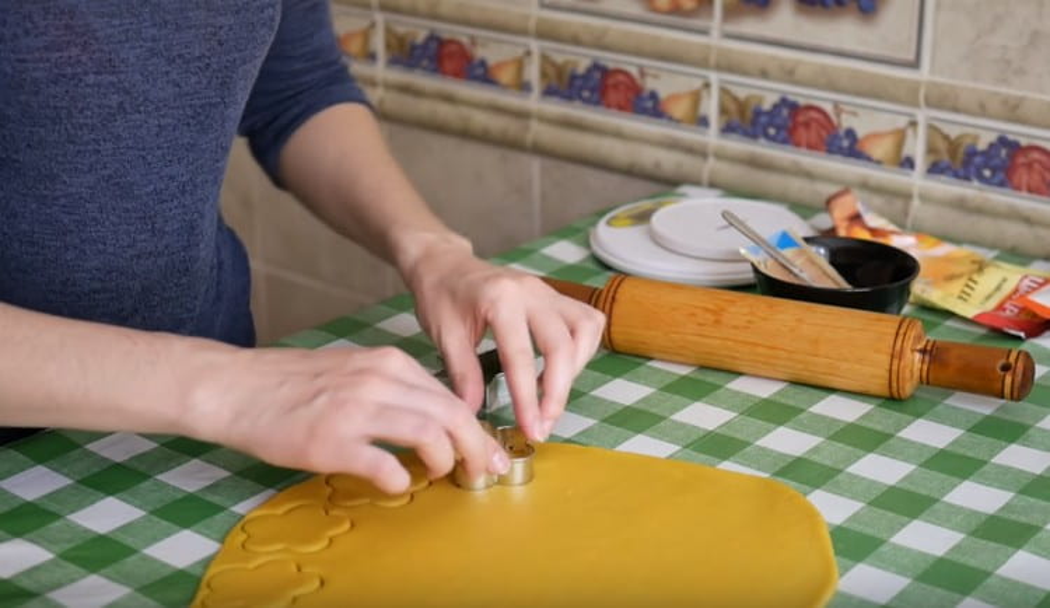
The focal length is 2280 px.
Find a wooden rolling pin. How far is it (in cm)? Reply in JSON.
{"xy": [797, 342], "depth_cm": 160.4}
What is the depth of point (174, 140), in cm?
164.1
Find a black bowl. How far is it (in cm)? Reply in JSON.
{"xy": [860, 271], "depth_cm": 173.5}
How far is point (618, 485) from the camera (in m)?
1.48
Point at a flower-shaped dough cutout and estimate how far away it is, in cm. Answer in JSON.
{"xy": [294, 530], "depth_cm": 143.0}
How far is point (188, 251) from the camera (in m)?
1.71
